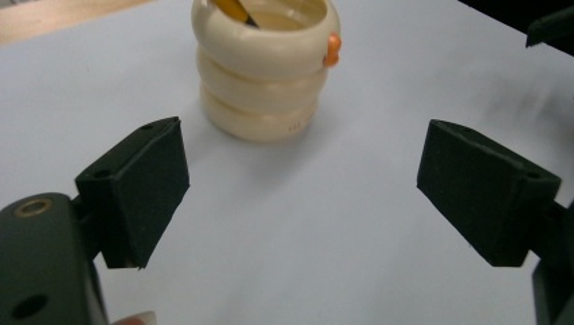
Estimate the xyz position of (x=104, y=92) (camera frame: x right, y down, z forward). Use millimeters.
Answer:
(-161, -62, 257)

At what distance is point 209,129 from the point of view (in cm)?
25.3

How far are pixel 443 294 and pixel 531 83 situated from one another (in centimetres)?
32.7

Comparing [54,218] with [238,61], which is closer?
[54,218]

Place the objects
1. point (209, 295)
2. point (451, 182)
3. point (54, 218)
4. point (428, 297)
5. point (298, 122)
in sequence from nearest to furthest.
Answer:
point (54, 218) < point (451, 182) < point (209, 295) < point (428, 297) < point (298, 122)

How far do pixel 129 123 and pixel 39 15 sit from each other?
0.718 feet

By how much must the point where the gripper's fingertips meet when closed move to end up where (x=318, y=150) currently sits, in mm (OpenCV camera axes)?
(23, -6, 149)

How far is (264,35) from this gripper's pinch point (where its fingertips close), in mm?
98

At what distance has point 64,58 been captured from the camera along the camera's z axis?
272 millimetres

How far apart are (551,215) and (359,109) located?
236mm

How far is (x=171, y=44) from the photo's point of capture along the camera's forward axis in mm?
308

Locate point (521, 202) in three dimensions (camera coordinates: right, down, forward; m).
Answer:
(0.055, 0.009, 0.068)

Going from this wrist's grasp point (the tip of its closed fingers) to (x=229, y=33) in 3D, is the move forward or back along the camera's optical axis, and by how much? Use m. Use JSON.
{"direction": "forward", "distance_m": 0.067}

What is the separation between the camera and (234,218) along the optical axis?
0.690 ft

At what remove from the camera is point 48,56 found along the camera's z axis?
10.66 inches

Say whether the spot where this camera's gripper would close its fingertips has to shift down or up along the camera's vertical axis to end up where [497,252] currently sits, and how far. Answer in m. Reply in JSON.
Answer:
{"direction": "down", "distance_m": 0.027}

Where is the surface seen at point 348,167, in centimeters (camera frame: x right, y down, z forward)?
(5.2, 0.4, 25.1)

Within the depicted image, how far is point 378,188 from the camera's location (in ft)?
0.797

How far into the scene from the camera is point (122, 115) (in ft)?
0.807

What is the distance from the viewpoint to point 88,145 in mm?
225

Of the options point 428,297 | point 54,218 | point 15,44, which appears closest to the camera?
point 54,218

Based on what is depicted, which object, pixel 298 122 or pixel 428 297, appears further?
pixel 298 122

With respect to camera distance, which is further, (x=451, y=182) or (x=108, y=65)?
(x=108, y=65)

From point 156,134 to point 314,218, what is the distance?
15.5cm

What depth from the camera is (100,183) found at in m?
0.066

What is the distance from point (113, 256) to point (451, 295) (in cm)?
21.6

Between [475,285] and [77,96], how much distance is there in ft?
1.146
